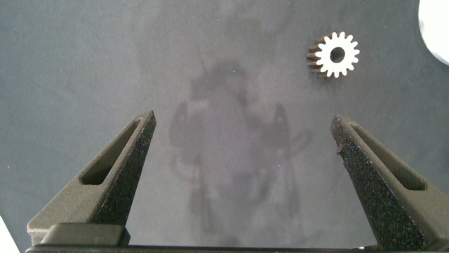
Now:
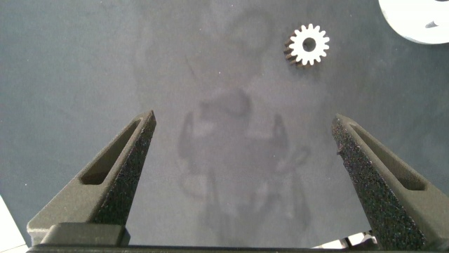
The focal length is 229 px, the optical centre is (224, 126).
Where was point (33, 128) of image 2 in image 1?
[19, 107]
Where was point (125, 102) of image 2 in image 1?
[126, 90]
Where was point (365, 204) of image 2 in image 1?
on the gripper
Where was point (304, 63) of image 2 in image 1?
[328, 75]
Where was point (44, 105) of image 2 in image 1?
[33, 83]
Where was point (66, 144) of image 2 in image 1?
[56, 128]
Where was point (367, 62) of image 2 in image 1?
[392, 80]
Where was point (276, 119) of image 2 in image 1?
[287, 128]
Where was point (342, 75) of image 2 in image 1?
[363, 90]
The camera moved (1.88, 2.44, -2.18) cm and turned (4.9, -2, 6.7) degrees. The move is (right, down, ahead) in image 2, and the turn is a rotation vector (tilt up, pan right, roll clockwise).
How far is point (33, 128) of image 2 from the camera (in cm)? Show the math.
Same point in image 1: (19, 107)
Lens distortion: small
Corrected for the turn = (19, 107) rotated by (-4.9, 2, -6.7) degrees = (33, 150)
Shift in y = 150 - 128 = 22 px
Pixels from centre = 150 - 126 = 24 px
Depth = (focal length * move down - pixels from centre * move ahead) / shift = (229 * 2.44 - 24 * (-2.18)) / 22 = (558.76 - (-52.32)) / 22 = 611.08 / 22 = 27.8 cm
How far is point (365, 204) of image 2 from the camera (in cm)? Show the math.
Same point in image 1: it moves with the camera, so can't triangulate
Depth by eye ≈ 9.3 cm
